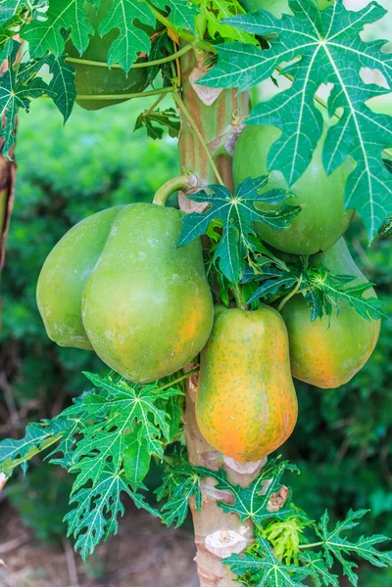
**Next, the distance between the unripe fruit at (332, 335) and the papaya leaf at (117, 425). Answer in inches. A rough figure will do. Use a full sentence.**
Measured in 3D, the distance from the unripe fruit at (332, 335) to the papaya leaf at (117, 425) is 10 in.

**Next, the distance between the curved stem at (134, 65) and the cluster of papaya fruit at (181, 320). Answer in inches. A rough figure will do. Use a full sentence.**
Measured in 3D, the distance from the curved stem at (134, 65) to the cluster of papaya fruit at (181, 320) is 11 in.

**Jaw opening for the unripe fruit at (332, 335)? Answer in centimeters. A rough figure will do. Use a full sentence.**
Side to side, the width of the unripe fruit at (332, 335) is about 10 cm.

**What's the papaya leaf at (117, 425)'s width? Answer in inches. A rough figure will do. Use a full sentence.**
For the papaya leaf at (117, 425), the width is 5 in.

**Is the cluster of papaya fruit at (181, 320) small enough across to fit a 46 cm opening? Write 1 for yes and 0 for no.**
1

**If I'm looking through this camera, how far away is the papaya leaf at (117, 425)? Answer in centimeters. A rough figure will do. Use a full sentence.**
Measured from the camera, the papaya leaf at (117, 425) is 105 cm away.

